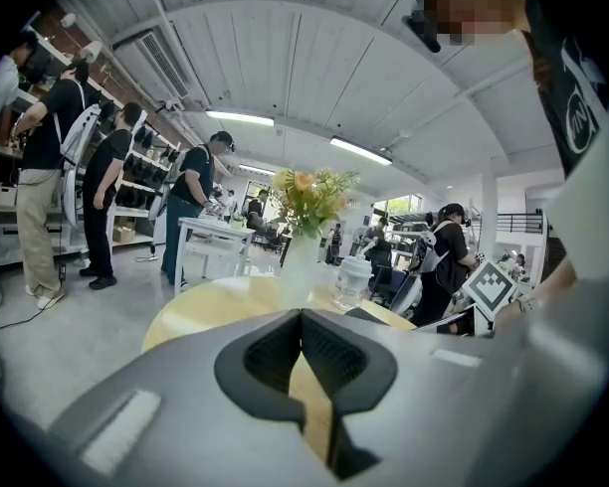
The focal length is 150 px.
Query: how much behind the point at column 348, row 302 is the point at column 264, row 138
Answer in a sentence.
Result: The depth gap between the point at column 348, row 302 and the farther point at column 264, row 138 is 2.78 metres.
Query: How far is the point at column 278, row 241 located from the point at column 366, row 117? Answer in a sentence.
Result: The 3D distance between the point at column 278, row 241 and the point at column 366, row 117 comes to 4.74 metres.
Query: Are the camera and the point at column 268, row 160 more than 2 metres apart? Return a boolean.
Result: true
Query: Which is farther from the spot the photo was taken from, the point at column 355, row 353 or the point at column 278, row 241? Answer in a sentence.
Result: Looking at the point at column 355, row 353 and the point at column 278, row 241, the one further back is the point at column 278, row 241.
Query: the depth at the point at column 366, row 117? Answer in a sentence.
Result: The camera sees the point at column 366, row 117 at a depth of 1.90 metres.
